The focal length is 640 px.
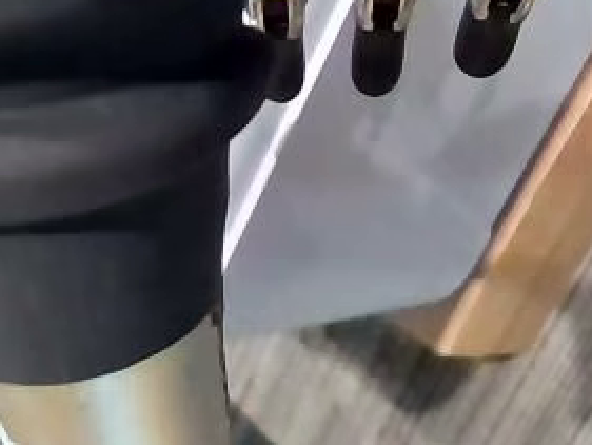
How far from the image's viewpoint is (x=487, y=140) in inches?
14.92

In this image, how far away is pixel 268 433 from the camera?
0.768m

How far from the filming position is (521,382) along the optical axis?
598mm

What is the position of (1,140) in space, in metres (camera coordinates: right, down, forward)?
(-0.022, -0.006, 0.047)

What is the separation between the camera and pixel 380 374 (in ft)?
2.259

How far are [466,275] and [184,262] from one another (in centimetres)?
40.9

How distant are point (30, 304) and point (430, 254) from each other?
35.9 cm

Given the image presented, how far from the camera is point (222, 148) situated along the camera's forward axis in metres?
0.059

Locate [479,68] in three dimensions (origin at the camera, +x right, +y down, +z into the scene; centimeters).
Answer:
(4.9, -4.1, 17.2)

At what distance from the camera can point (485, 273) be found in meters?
0.443

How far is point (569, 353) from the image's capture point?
577mm

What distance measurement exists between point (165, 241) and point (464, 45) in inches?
5.23

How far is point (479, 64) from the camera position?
170 mm

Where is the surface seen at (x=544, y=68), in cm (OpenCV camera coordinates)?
(14.9, -9.2, 38.5)

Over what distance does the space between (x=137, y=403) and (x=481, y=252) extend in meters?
0.407

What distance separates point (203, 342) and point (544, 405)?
1.940ft

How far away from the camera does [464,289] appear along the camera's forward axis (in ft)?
1.466
